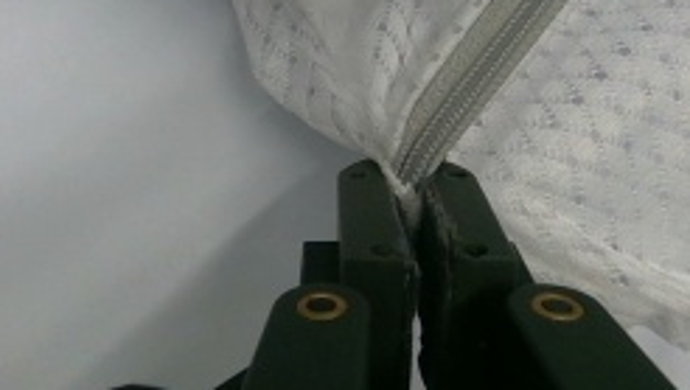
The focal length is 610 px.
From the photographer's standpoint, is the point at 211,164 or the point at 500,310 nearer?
the point at 500,310

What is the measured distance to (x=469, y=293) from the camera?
0.077 meters

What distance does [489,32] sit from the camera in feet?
0.362

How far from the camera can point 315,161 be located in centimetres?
13.0

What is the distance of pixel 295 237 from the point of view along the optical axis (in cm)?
12.8

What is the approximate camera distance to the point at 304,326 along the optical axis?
6.7 centimetres

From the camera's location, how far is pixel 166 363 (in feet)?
0.382

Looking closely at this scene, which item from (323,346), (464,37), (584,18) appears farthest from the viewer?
(584,18)

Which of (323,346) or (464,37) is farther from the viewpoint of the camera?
(464,37)

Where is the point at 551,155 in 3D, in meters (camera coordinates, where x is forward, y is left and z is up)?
(0.114, -0.039, 0.007)

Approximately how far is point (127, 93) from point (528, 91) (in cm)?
8.6

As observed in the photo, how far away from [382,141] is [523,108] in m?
0.032

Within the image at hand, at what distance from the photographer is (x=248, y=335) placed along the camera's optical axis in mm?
120

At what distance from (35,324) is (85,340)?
0.40 inches

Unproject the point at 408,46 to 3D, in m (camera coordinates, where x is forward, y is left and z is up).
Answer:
(0.109, -0.011, 0.027)

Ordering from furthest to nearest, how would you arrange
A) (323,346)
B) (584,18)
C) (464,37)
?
1. (584,18)
2. (464,37)
3. (323,346)

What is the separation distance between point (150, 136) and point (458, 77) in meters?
0.067

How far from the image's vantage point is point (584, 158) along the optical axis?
0.377ft

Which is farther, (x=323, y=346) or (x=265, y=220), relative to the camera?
(x=265, y=220)

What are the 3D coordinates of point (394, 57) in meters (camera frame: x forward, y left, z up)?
(0.108, -0.009, 0.024)

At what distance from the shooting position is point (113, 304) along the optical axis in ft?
0.391

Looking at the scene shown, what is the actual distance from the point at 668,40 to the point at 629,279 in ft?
0.181
